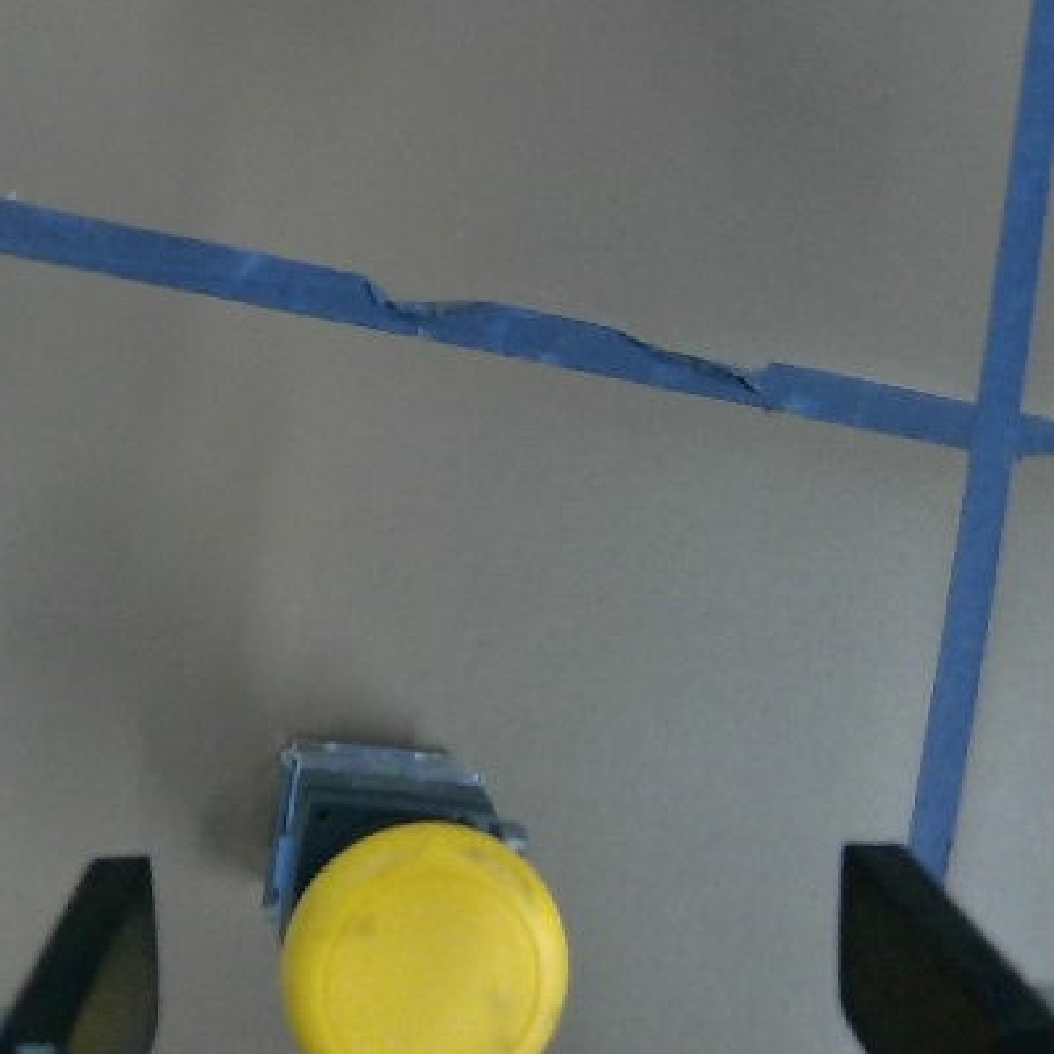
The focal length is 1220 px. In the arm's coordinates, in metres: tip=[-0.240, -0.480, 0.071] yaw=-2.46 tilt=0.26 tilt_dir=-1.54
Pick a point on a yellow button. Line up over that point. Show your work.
Yellow button: pixel (421, 952)
Spot straight below the gripper: (483, 879)
Gap right in the image ≈ -0.009 m
Gap up in the image ≈ -0.009 m
Image right, in the arm's axes = (cos(yaw), sin(yaw)) = (cos(-2.46), sin(-2.46)) = (-0.777, -0.630)
Image up, in the arm's axes = (-sin(yaw), cos(yaw)) = (0.630, -0.777)
Move = gap right · image right + gap up · image up = -0.009 · (-0.777, -0.630) + (-0.009) · (0.630, -0.777) = (0.001, 0.013) m
New position = tip + move = (-0.240, -0.480) + (0.001, 0.013) = (-0.239, -0.467) m
Distance to move = √(0.001² + 0.013²) = 0.013 m
Lined up before the move (within 0.02 m)? 0.013 < 0.02, so yes
